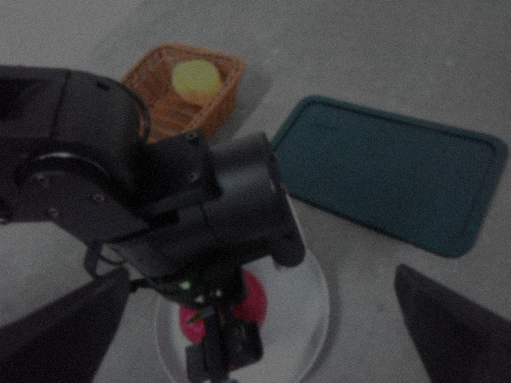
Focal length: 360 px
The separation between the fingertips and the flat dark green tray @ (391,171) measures 0.344 metres.
